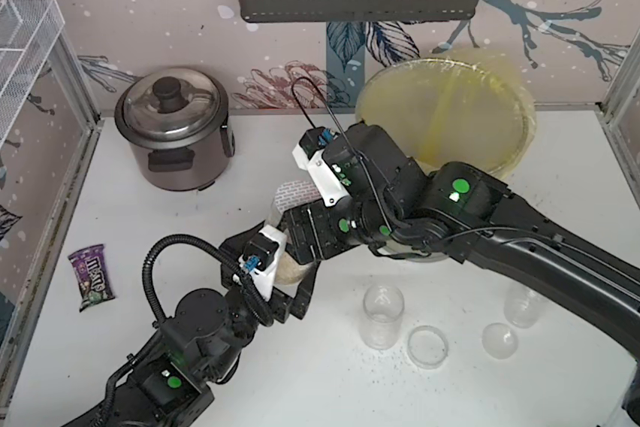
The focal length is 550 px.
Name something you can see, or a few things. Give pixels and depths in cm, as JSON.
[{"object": "small clear jar with rice", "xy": [383, 303], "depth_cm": 84.8}, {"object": "purple M&M's candy packet", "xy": [94, 286], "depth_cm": 95.0}, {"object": "silver rice cooker", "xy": [173, 121], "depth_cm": 99.4}]
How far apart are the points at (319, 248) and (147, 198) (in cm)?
59.9
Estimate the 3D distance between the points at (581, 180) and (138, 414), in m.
0.935
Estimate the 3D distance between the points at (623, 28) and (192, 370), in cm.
104.0
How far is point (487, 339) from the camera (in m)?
0.900
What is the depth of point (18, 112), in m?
0.813
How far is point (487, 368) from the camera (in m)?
0.876
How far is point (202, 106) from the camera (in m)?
1.000
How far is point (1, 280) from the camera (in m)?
0.967
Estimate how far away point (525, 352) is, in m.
0.890
